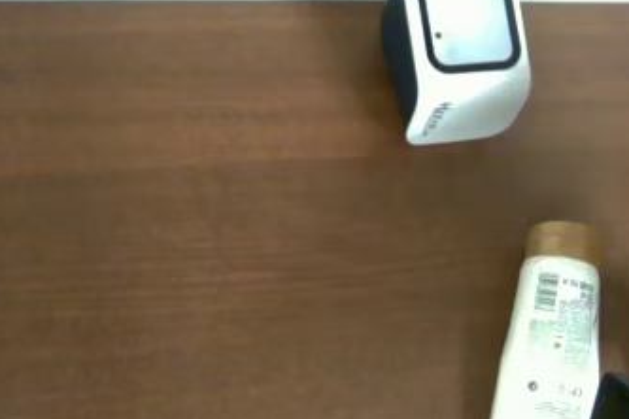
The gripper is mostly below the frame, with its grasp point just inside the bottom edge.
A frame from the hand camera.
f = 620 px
Quick one: depth of the white barcode scanner? Reply in plain English.

Approximately 44.1 cm.

Is the white barcode scanner on the left or right of the gripper as seen in the photo? Reply in plain English.

The white barcode scanner? right.

